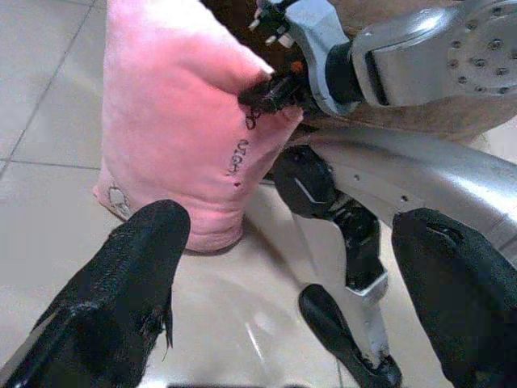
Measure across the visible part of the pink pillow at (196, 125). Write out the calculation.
Physical size ≈ 25.3 cm
Edge pixels: (102, 118), (291, 133)
Size in pixels = √((291 - 102)² + (133 - 118)²) = 190 px
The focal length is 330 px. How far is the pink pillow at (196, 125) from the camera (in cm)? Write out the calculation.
Distance = focal length · physical size / size in pixels = 330 · 25.3 / 190 = 43.9 cm
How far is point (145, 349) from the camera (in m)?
0.076
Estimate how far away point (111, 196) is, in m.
0.548
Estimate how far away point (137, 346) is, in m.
0.071
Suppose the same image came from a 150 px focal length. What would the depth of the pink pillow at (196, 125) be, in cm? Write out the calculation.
Distance = focal length · physical size / size in pixels = 150 · 25.3 / 190 = 20.0 cm
